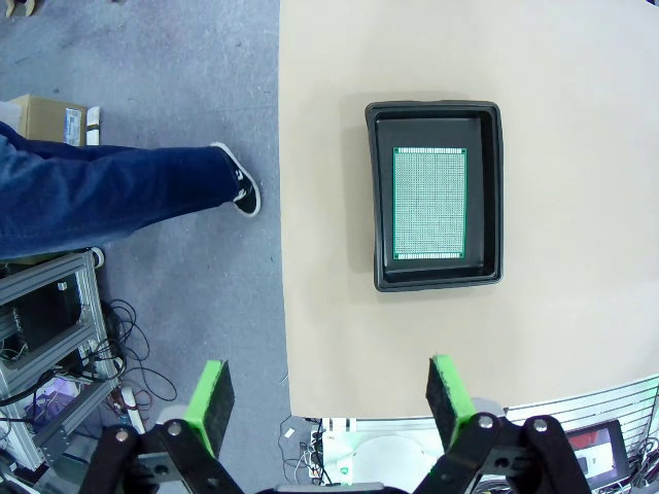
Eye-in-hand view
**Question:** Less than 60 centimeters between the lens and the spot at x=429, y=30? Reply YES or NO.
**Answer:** YES.

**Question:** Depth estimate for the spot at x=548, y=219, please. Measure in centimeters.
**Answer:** 38.3 centimeters.

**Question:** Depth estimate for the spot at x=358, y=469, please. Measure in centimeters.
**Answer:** 58.6 centimeters.

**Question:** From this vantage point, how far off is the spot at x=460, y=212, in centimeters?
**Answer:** 38.3 centimeters.

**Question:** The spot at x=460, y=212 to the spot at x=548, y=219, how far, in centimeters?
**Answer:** 11.5 centimeters.

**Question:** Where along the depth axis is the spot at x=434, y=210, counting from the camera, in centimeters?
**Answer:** 38.5 centimeters.

